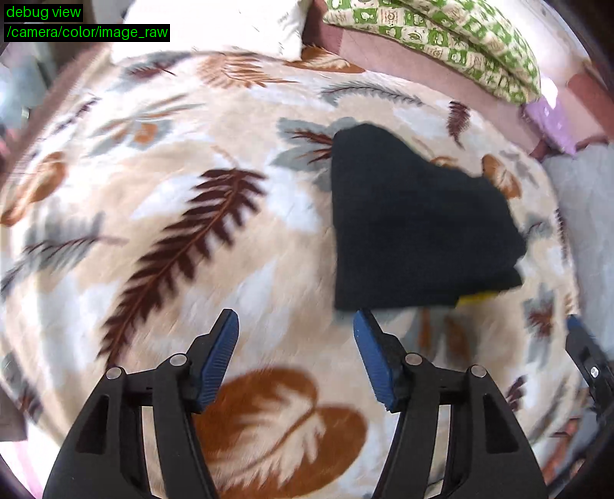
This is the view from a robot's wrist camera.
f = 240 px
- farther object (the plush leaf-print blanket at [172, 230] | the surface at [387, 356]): The plush leaf-print blanket at [172, 230].
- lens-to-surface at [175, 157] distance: 19.7 centimetres.
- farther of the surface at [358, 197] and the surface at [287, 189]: The surface at [287, 189].
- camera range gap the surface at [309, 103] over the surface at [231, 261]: 10.2 centimetres.
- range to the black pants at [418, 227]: 15.1 centimetres.
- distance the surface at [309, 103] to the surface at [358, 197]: 19.9 centimetres.
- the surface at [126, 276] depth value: 14.6 centimetres.
